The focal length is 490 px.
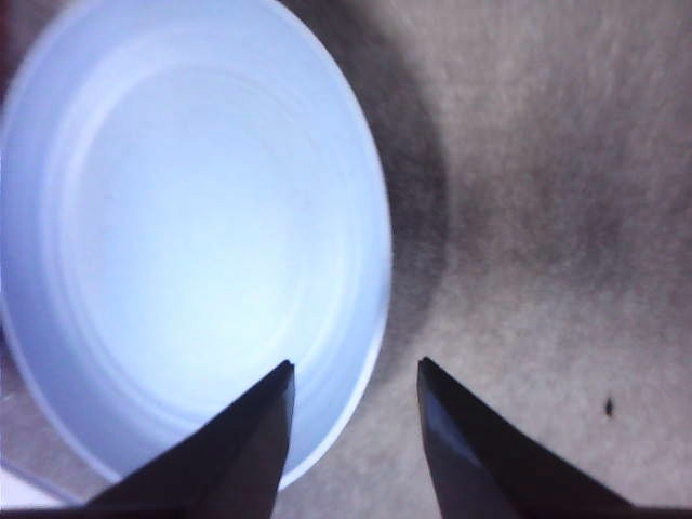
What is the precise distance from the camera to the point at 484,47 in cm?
15.2

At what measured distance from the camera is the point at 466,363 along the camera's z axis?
0.533ft

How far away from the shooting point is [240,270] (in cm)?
19.0

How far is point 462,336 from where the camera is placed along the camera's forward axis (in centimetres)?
16.2

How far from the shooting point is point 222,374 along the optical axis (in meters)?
0.199

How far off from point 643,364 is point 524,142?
0.073 metres

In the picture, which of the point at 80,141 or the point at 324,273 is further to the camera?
the point at 80,141

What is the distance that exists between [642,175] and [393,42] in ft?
0.288

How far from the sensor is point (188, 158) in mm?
197

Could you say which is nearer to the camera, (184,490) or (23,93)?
(184,490)

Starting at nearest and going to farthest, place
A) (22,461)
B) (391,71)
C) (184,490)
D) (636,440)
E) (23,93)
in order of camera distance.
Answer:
(184,490) < (636,440) < (391,71) < (23,93) < (22,461)

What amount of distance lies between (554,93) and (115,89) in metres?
0.173

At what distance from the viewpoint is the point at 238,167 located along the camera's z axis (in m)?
0.186

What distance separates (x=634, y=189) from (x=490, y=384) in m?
0.073

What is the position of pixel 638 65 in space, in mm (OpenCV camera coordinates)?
(78, -53, 135)

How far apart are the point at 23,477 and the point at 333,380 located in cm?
23.1

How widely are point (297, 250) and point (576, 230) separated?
0.304 feet

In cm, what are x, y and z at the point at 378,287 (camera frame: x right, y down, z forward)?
(0.8, 0.9, 16.1)

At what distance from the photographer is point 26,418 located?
27.3 cm

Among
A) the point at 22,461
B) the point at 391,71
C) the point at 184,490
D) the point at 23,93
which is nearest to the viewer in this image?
the point at 184,490

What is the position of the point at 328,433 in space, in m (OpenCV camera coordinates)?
(-0.009, 0.057, 0.160)

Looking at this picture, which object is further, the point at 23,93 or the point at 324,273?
the point at 23,93

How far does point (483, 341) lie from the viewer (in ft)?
0.522
